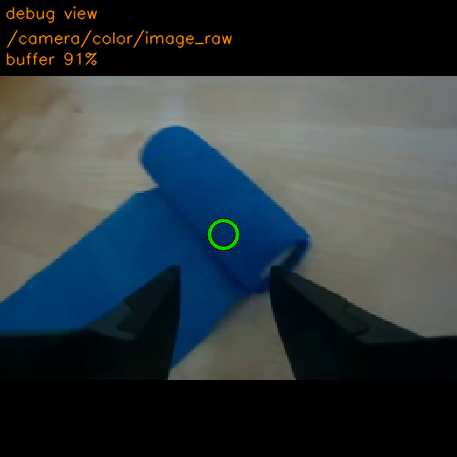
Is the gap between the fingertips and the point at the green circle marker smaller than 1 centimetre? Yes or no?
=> No.
